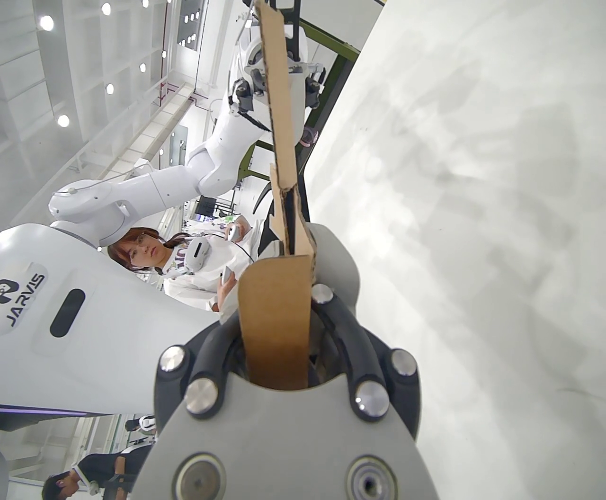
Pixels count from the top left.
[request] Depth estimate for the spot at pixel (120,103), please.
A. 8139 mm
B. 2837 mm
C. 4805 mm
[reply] C
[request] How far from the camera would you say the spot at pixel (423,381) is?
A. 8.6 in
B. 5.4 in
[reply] A
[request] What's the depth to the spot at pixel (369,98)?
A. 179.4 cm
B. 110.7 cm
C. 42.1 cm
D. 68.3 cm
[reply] C
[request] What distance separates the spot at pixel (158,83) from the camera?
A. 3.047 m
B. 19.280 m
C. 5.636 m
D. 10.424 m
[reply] C
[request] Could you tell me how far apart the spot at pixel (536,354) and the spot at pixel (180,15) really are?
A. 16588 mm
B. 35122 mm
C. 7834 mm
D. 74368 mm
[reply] C
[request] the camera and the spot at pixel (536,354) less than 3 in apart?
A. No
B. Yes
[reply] A
